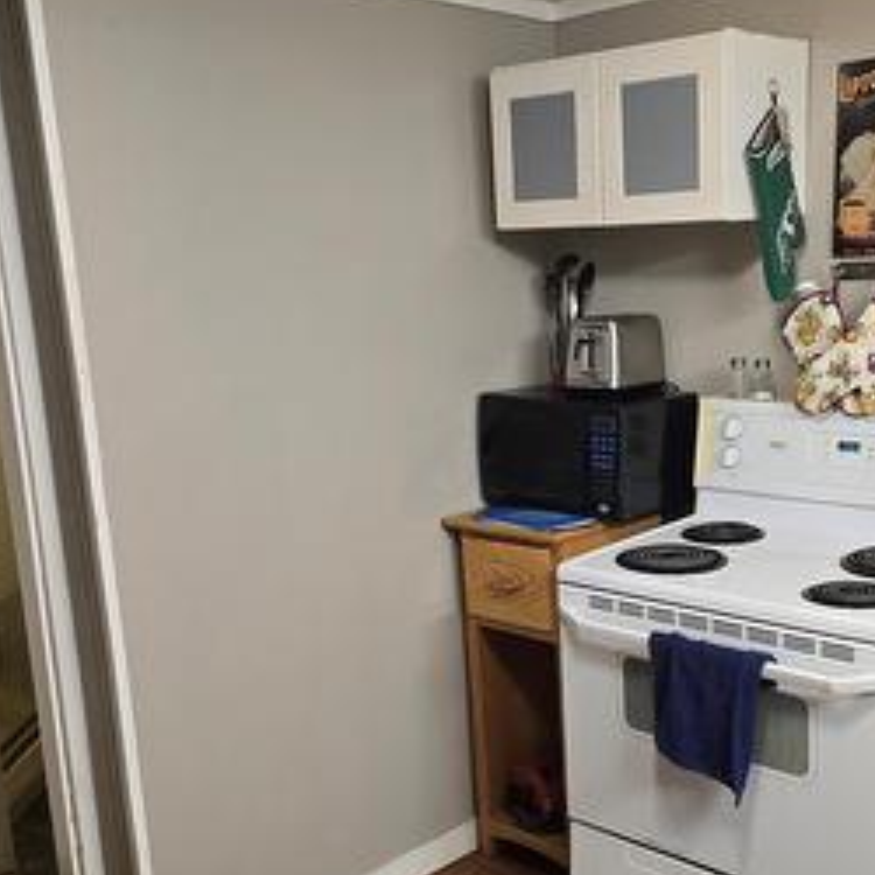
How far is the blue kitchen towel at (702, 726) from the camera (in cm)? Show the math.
Endpoints: (734, 647), (734, 800)
Actual size ≈ 28.7 cm
Apparent size = 800 - 647 = 153 px
Focal length ≈ 1190 px
Depth = focal length * actual size / apparent size = 1190 * 28.7 / 153 = 223.2 cm
